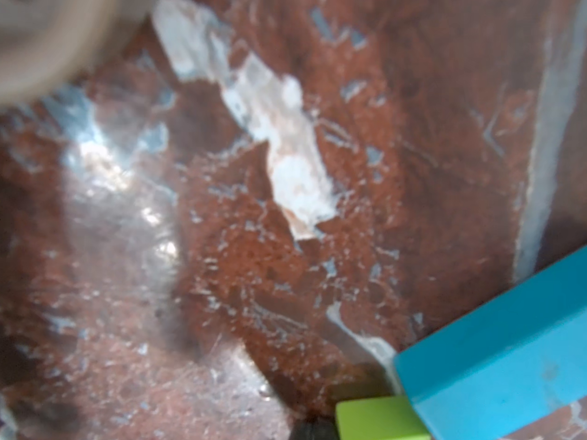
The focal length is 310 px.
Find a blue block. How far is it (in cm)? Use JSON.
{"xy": [580, 326], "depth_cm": 6.8}
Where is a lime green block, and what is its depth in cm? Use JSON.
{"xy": [385, 437], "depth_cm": 8.3}
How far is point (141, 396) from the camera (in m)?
0.083
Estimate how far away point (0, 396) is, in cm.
7.8
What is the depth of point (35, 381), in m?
0.077
